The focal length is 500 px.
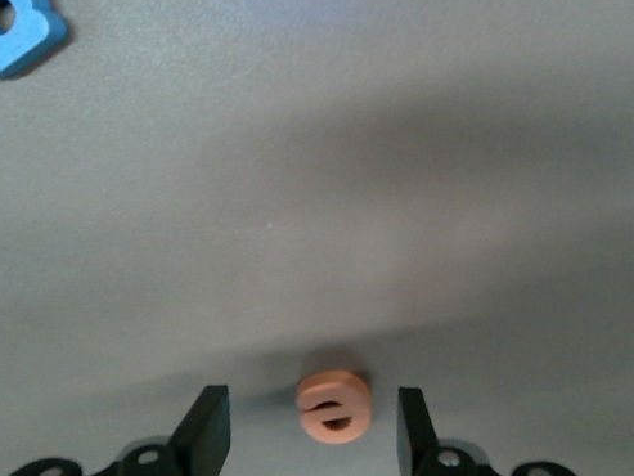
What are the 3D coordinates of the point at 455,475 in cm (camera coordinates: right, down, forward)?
(3.1, 5.2, 10.7)

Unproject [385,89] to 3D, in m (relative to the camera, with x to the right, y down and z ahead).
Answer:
(0.020, -0.045, 0.148)

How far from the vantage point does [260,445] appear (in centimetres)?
19.0

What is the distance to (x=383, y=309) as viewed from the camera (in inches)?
6.66

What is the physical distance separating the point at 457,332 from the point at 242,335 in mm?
75

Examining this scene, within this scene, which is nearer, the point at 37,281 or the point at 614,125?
the point at 614,125

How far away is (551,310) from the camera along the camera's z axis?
164mm

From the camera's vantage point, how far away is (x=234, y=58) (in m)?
0.149

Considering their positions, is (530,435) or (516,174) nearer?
(516,174)

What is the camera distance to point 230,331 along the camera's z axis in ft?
0.578

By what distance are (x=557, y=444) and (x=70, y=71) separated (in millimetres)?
210

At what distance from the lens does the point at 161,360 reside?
182mm

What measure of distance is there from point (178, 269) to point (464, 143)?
10.2 centimetres

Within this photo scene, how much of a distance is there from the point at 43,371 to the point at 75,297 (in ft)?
0.110

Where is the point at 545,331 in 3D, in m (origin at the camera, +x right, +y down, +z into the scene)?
(0.079, 0.032, 0.167)

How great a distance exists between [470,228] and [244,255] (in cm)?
7.4

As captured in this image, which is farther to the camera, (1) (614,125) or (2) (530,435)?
(2) (530,435)

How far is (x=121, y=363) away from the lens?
0.184 meters

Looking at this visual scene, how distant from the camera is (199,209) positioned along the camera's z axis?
0.537 ft

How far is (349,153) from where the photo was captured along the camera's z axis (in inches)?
6.07
